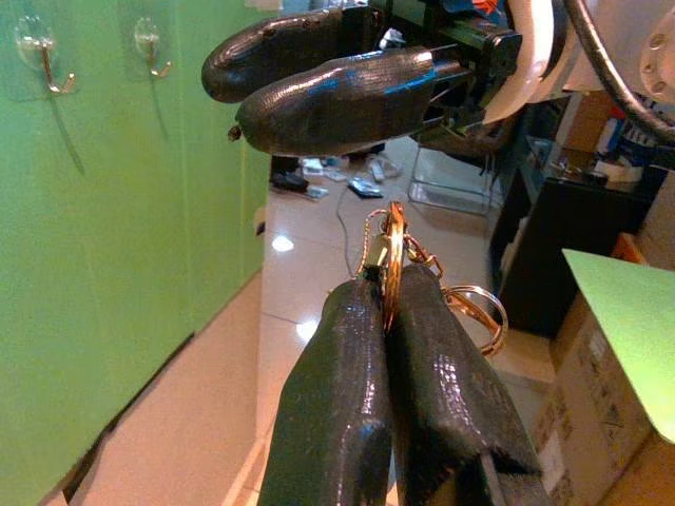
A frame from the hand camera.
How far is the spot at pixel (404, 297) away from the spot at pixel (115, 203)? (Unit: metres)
Around 0.303 m.
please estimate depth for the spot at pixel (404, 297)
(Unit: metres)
It's about 0.081 m away.
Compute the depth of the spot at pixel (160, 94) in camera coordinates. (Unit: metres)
0.338 m.
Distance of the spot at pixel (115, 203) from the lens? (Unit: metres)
It's 0.319 m away.
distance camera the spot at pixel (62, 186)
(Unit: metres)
0.270 m, roughly.
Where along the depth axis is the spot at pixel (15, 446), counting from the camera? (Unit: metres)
The spot at pixel (15, 446) sits about 0.284 m away.
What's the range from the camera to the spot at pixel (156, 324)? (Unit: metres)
Looks like 0.411 m.
